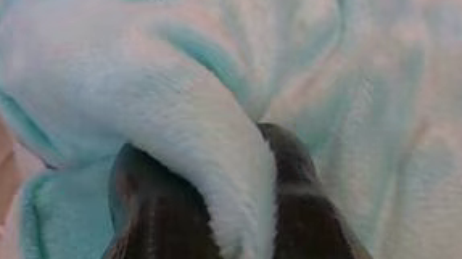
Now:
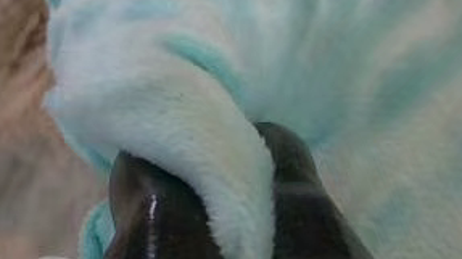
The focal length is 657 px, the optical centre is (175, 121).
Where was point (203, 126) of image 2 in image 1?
moved
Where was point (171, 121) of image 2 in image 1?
moved
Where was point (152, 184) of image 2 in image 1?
on the gripper
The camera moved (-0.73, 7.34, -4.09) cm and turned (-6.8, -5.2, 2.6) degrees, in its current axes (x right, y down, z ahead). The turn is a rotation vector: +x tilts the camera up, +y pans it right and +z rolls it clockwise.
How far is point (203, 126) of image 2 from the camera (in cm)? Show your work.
Same point in image 1: it moved, so can't triangulate
Depth by eye: about 7.3 cm
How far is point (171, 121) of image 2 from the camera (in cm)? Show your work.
Same point in image 1: it moved, so can't triangulate
Depth by eye: about 7.4 cm
